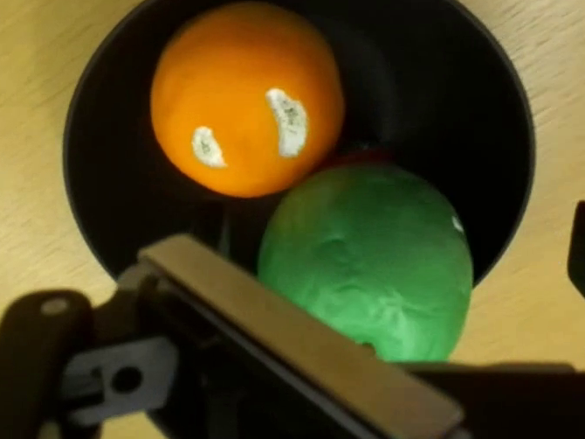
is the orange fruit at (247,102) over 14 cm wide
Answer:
No
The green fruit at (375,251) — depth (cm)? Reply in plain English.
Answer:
The green fruit at (375,251) is at a depth of 20.2 cm.
